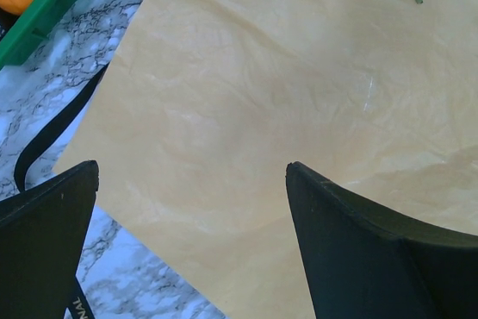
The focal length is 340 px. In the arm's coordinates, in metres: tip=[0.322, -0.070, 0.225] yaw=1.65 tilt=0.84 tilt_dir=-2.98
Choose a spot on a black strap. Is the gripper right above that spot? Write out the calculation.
Black strap: pixel (78, 307)
Going straight down, the gripper lands at: (217, 138)
Gap right in the image ~ -0.162 m
Gap up in the image ~ -0.197 m
Image right, in the arm's axes = (cos(yaw), sin(yaw)) = (cos(1.65), sin(1.65)) = (-0.079, 0.997)
Image up, in the arm's axes = (-sin(yaw), cos(yaw)) = (-0.997, -0.079)
Move = gap right * image right + gap up * image up = -0.162 * (-0.079, 0.997) + (-0.197) * (-0.997, -0.079) = (0.209, -0.146) m
New position = tip + move = (0.322, -0.070) + (0.209, -0.146) = (0.531, -0.216) m
Length of the move = sqrt(0.209**2 + (-0.146)**2) = 0.255 m
Lined up (within 0.02 m)? 0.255 >= 0.02, so no
